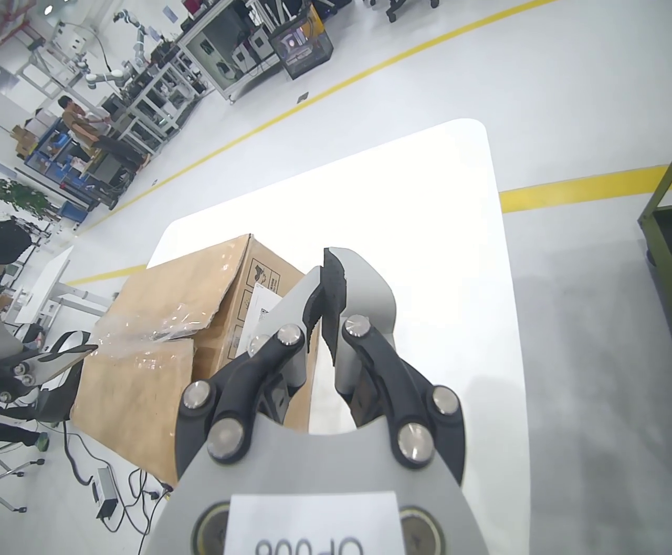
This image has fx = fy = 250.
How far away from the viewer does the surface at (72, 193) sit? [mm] Around 4250 mm.
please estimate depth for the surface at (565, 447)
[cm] Around 56.8 cm.
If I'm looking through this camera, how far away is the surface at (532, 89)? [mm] Around 1056 mm.
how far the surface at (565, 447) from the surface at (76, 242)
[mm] Around 6608 mm.
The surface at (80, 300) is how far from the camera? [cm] Around 225.7 cm.
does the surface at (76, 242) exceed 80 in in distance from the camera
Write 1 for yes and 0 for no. 1
